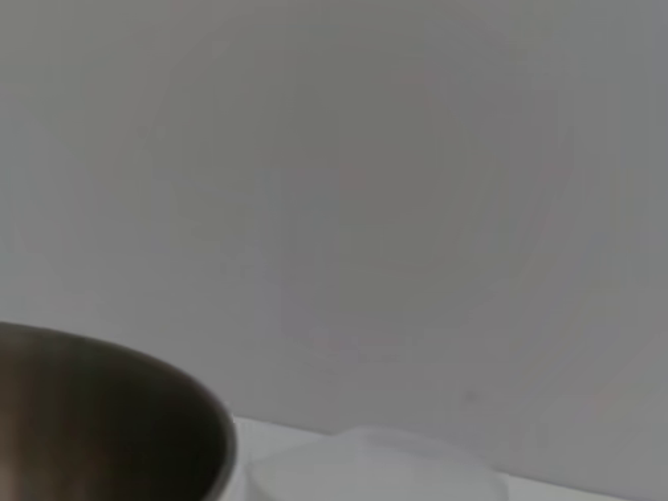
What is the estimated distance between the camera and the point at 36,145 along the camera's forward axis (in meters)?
0.46

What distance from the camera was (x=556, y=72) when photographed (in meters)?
0.39

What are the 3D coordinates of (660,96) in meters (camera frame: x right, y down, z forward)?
(0.154, -0.073, 0.378)

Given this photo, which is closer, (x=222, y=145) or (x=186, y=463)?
(x=186, y=463)

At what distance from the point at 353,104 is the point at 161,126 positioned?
10.8 centimetres

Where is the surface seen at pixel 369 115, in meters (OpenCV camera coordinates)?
(0.018, -0.069, 0.411)

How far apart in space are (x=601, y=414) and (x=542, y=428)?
0.101 ft

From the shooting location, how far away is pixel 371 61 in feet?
1.33

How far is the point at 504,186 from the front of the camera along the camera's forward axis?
0.40 m

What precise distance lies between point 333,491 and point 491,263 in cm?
14.0

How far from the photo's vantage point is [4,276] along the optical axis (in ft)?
1.61

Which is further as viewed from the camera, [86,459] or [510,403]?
[510,403]

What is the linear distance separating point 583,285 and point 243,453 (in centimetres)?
19.9

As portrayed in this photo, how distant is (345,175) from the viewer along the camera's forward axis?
0.42 meters

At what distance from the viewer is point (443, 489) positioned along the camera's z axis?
41.5 cm

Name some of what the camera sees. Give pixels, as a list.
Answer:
- small clear plastic grain cup [373,497]

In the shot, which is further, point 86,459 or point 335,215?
point 335,215

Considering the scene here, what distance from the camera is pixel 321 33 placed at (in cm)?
40.7
